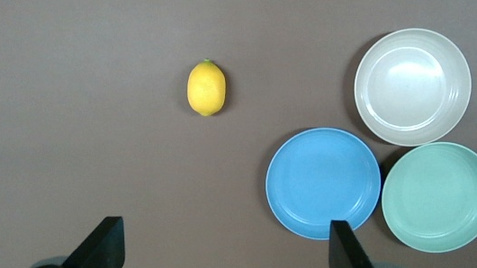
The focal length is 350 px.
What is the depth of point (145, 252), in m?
0.634
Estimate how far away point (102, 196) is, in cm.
62.6
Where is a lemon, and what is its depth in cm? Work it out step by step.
Pixel: (207, 85)
Edges: (206, 59), (206, 115)
Size in the image = 115 - 59 = 56 px
Actual size ≈ 9.2 cm
Distance from the camera = focal length · actual size / size in the image = 350 · 9.2 / 56 = 57.5 cm
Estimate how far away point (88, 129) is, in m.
0.616
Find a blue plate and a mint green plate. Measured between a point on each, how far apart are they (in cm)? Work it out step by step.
Blue plate: at (323, 175), depth ≈ 61.5 cm
Mint green plate: at (439, 192), depth ≈ 61.4 cm
Offset across the image ≈ 20.9 cm
Depth offset = 61.5 - 61.4 = 0.1 cm
Straight-line distance = √(offset across the image² + depth offset²) = √(20.9² + 0.1²) = 20.9 cm
